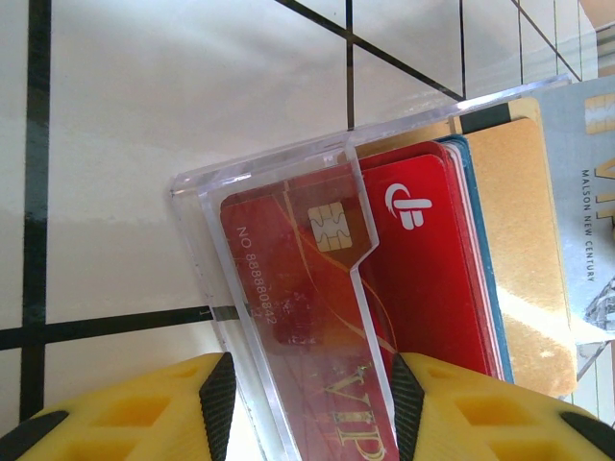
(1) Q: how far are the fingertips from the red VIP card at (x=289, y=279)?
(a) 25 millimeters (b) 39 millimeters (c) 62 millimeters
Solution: (a) 25 millimeters
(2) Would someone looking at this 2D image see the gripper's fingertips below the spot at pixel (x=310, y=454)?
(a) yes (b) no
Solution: (b) no
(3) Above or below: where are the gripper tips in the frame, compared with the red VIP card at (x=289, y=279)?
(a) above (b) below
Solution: (b) below
